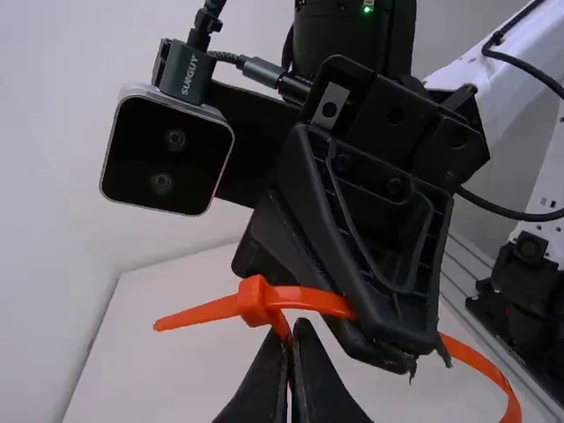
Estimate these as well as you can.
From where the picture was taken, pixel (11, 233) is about 590 millimetres away.
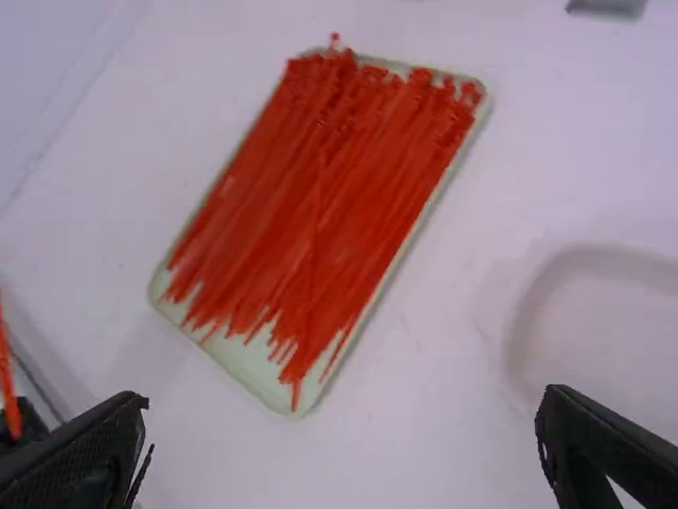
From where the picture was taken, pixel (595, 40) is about 386 millimetres away.
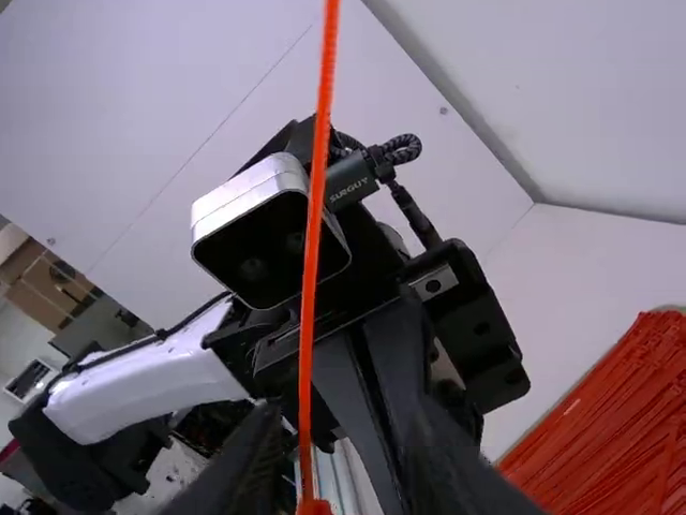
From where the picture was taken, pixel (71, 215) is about 799 millimetres away.
